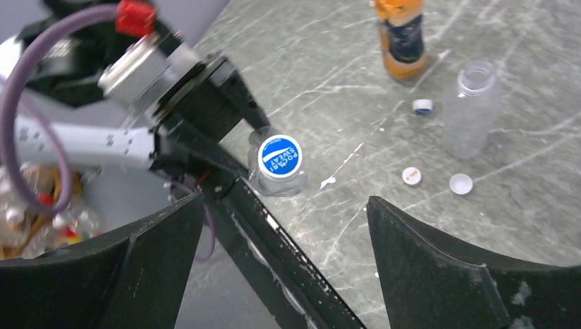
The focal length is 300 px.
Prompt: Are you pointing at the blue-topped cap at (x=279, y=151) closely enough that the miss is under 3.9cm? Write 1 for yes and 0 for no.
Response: 1

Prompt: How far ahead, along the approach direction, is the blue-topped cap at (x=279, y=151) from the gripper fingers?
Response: 5.0cm

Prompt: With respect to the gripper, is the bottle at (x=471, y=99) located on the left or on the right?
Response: Right

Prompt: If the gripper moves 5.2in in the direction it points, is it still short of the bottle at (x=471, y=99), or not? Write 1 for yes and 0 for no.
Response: 1

